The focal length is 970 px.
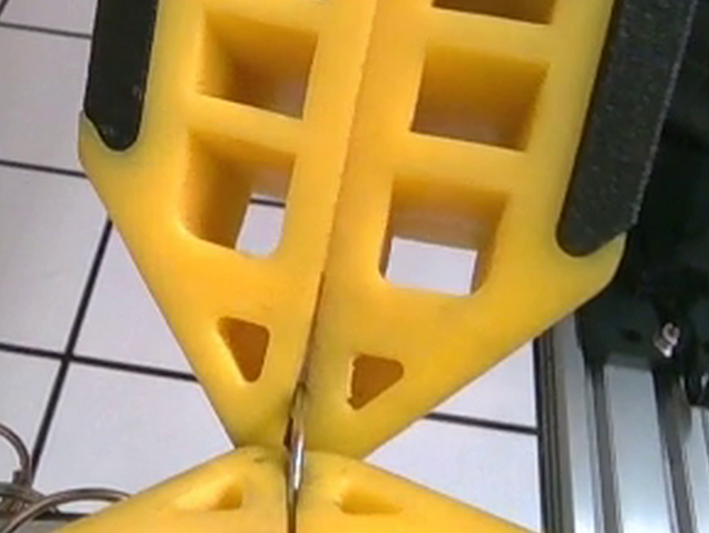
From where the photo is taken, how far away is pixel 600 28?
84mm

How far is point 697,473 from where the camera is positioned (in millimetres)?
419

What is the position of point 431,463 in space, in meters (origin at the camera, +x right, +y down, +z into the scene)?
(0.030, 0.078, 0.404)

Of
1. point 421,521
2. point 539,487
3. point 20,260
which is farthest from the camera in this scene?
point 20,260

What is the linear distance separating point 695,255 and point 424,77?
409 mm

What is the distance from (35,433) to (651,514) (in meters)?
0.25

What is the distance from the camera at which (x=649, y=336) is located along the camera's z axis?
1.462 feet

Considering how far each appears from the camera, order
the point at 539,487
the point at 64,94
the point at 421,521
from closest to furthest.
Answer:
1. the point at 421,521
2. the point at 539,487
3. the point at 64,94

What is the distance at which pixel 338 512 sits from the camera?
0.08 m

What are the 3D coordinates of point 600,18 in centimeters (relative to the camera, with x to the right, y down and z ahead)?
(2.1, -2.1, 8.3)

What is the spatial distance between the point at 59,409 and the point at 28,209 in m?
0.11

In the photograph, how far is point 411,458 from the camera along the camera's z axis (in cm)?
40.4

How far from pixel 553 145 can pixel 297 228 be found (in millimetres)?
24

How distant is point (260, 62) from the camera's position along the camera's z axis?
9.4cm

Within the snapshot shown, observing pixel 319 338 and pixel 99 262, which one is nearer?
pixel 319 338

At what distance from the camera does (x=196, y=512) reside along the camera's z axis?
8.0cm

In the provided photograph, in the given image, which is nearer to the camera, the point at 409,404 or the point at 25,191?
the point at 409,404

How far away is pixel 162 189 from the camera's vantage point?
0.296ft

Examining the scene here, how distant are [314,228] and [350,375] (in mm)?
14

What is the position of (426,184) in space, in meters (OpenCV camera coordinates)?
(0.007, -0.008, 0.090)

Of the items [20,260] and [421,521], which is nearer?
[421,521]

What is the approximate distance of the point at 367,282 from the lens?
3.57 inches

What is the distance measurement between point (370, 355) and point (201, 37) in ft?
0.11
